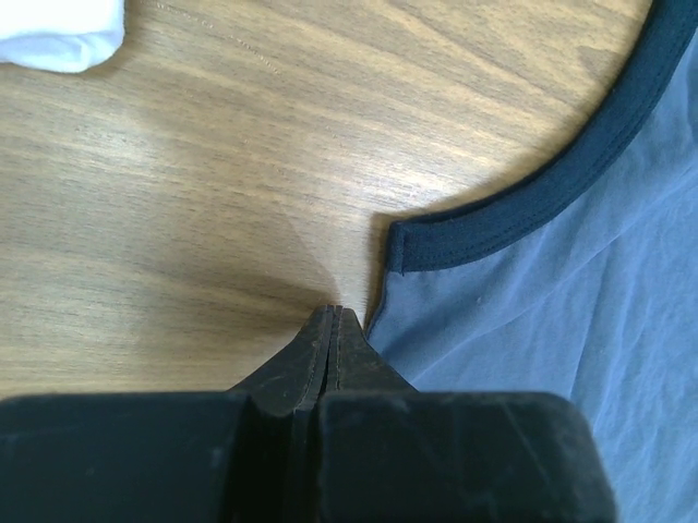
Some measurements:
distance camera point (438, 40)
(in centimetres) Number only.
13.7
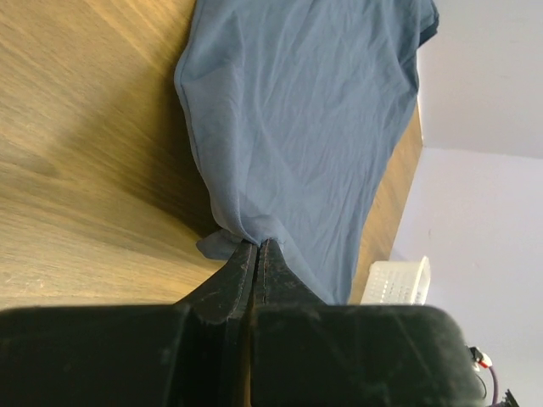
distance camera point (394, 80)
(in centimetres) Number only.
53.3
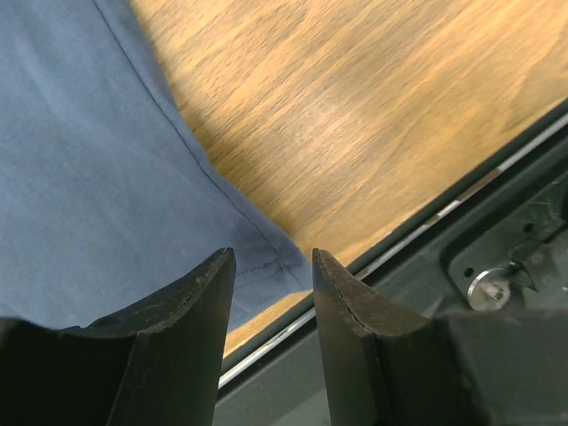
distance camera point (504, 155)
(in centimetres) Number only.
17.8
